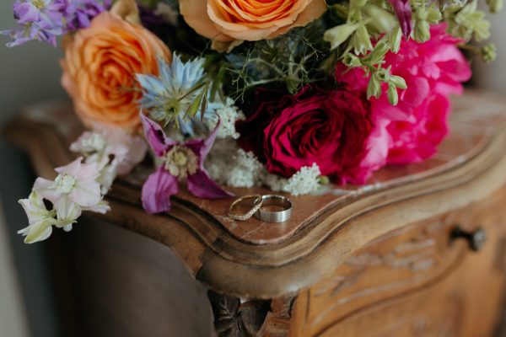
The peach rose seen at (110, 69) is approximately 7 centimetres in width.
Seen from the camera, the gold ring seen at (250, 212) lies at a depth of 42 centimetres.
From one end to the other, the gold ring seen at (250, 212) is roughly 2 centimetres.
Between the peach rose seen at (110, 69) and the gold ring seen at (250, 212), the distance is 14 centimetres.
